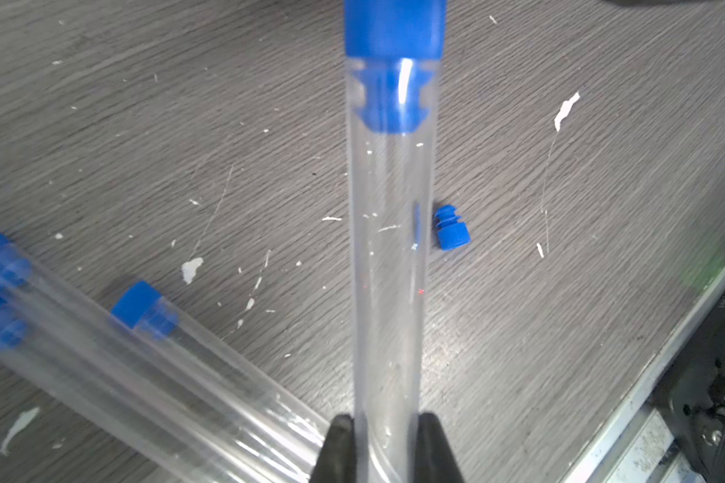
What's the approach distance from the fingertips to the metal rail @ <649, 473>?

3.0 inches

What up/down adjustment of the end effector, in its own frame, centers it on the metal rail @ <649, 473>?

5.4 inches down

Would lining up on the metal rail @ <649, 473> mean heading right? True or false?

true

